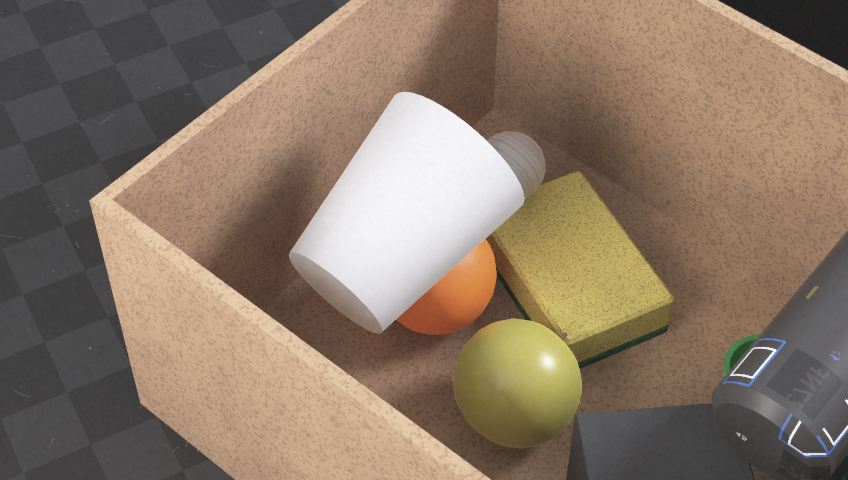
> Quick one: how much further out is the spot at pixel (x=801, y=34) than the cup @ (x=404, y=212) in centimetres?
around 78.4 cm
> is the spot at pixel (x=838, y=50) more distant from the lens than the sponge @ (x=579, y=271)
yes
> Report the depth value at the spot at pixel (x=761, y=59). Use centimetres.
around 81.0 cm
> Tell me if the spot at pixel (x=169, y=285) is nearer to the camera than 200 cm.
yes
